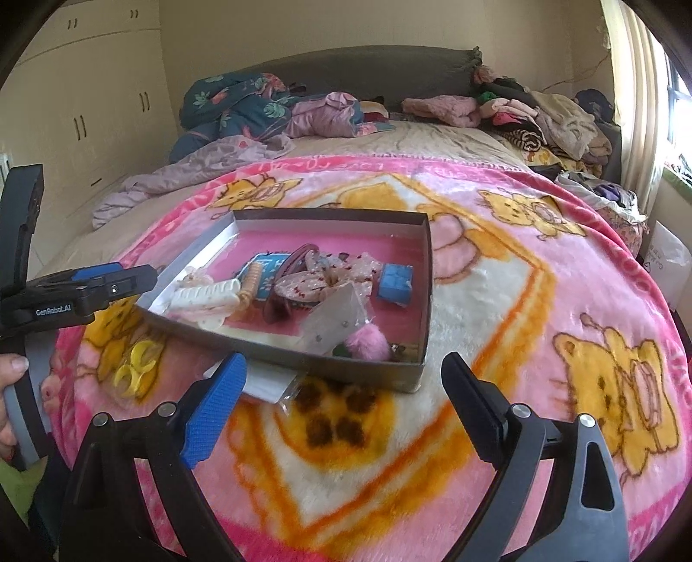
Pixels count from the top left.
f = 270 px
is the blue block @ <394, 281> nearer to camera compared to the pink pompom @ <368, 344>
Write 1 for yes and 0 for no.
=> 0
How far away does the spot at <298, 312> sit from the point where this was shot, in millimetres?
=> 258 millimetres
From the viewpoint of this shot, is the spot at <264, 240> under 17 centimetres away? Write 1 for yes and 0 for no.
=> 0
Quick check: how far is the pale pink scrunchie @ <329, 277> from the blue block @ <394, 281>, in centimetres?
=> 6.5 centimetres
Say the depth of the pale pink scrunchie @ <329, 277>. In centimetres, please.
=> 26.3 centimetres
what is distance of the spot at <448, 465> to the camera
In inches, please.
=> 5.5 inches
